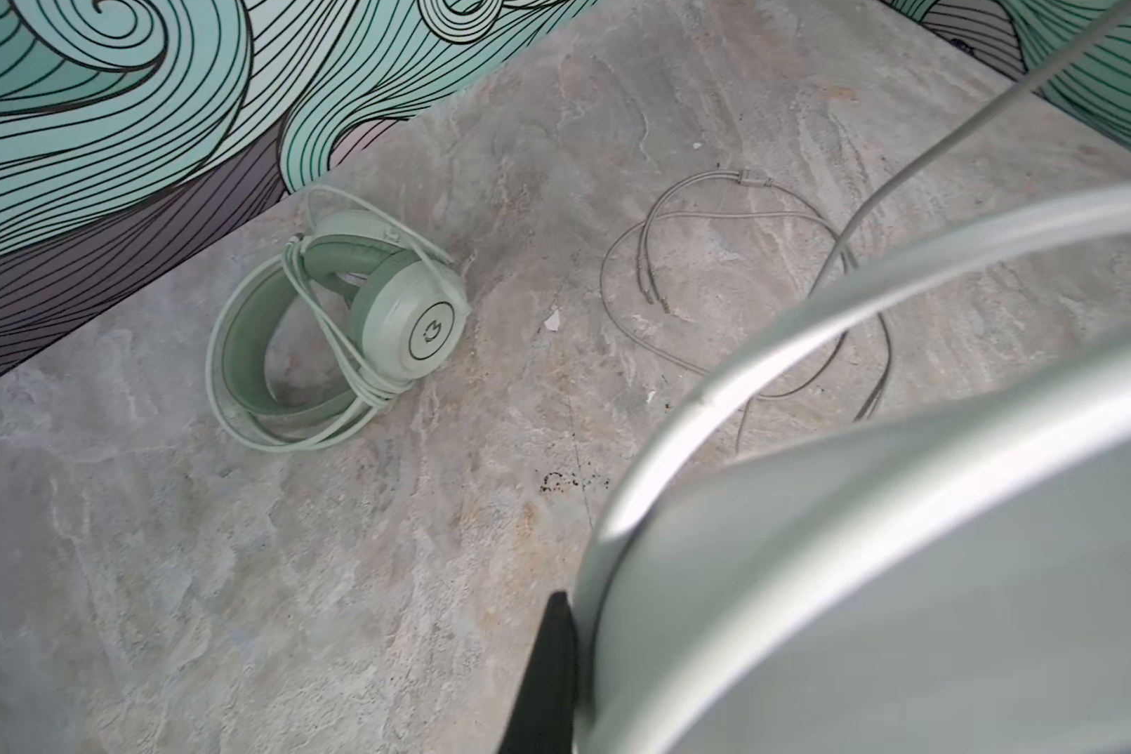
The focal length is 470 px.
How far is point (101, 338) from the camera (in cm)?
48.0
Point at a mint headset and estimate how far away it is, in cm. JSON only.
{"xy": [402, 295], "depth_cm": 35.7}
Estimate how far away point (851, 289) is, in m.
0.07
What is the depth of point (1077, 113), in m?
0.55
